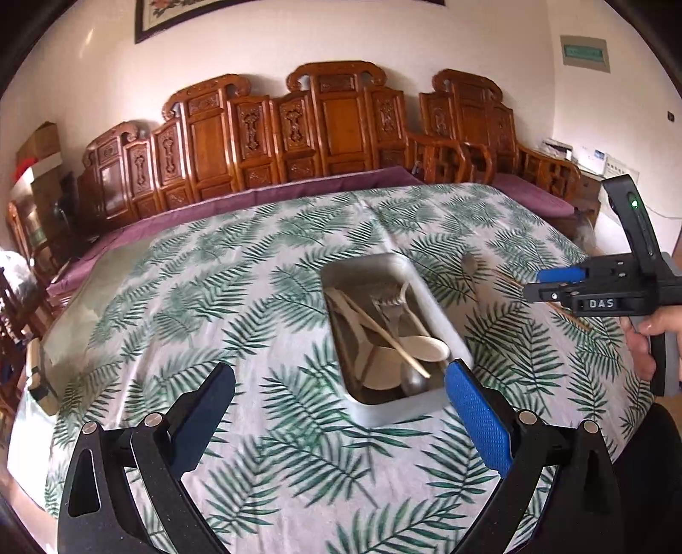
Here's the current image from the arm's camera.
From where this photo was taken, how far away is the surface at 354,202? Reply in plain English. The surface at 354,202 sits 64.6 cm from the camera.
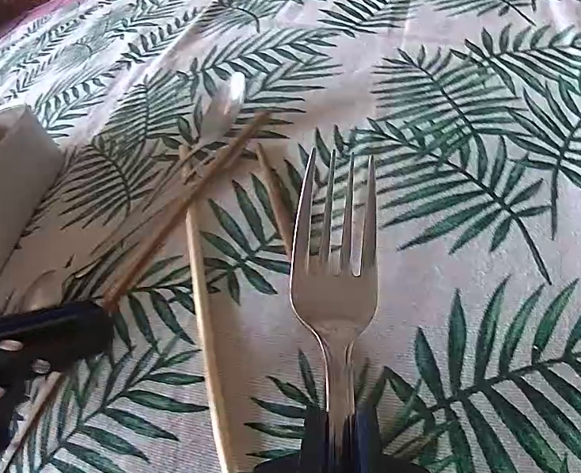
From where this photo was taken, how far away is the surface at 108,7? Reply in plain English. The surface at 108,7 sits 59.3 cm from the camera.
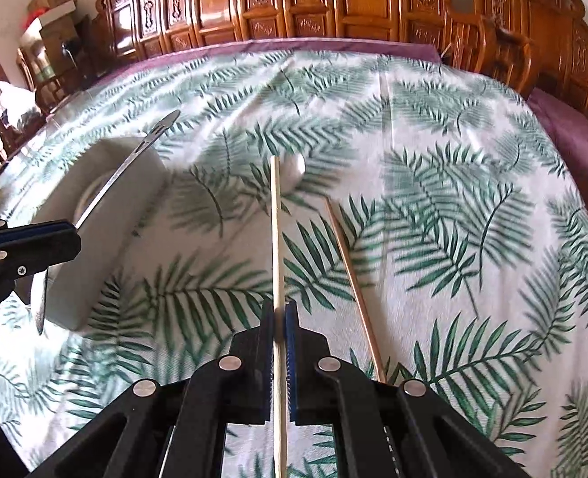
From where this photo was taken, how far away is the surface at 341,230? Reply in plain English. The surface at 341,230 sits 21.5 cm from the camera.
